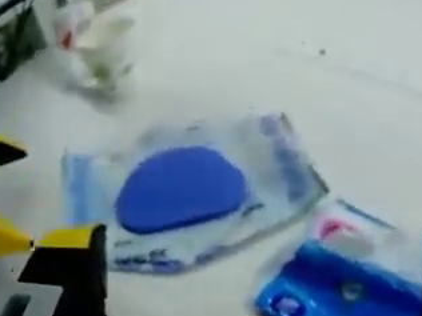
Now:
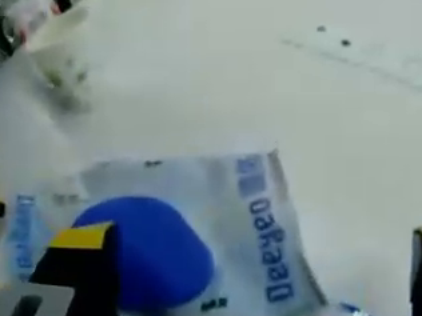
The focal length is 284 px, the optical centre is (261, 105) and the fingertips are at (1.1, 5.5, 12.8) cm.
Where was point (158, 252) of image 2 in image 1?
[205, 181]
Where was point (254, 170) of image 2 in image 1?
[270, 125]
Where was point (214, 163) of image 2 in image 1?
[241, 123]
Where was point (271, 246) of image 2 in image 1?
[289, 166]
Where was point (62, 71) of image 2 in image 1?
[110, 65]
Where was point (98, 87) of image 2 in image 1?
[132, 82]
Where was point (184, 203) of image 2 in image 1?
[223, 147]
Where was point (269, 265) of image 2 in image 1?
[288, 178]
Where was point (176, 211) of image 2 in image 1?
[217, 152]
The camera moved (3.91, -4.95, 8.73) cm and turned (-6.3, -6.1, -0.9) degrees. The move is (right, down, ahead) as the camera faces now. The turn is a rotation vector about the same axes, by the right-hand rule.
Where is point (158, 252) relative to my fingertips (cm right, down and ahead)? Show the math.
In image 1: (205, 181)
Lens distortion: too large to triangulate
Estimated depth ≈ 14.0 cm
Right of the camera ≈ -5.9 cm
Down from the camera ≈ 8.5 cm
Offset = (right, down, depth) − fingertips = (-5.9, 8.5, 14.0) − (1.1, 5.5, 12.8) = (-7.0, 3.0, 1.2) cm
Between the fingers? no
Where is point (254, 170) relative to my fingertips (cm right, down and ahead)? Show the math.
In image 1: (270, 125)
Lens distortion: small
Corrected for the turn = (270, 125) rotated by (6.3, 6.1, 0.9) degrees = (300, 94)
Disparity in y = 94 − 170 = -76 px
Pixels from centre = 94 − 105 = -11 px
Depth = (focal length × move down − pixels from centre × move ahead) ÷ disparity = (284 × (-4.95) − (-11) × 8.73) ÷ (-76) = (-1405.8 − (-96.03)) ÷ (-76) = -1309.77 ÷ (-76) = 17.2 cm
Right of the camera = (x − centre x) × depth ÷ focal length = (254 − 261) × 17.2 ÷ 284 = -0.4 cm
Down from the camera = (y − centre y) × depth ÷ focal length = (170 − 105) × 17.2 ÷ 284 = 3.9 cm
Offset = (right, down, depth) − fingertips = (-0.4, 3.9, 17.2) − (1.1, 5.5, 12.8) = (-1.5, -1.6, 4.4) cm
Between the fingers? no
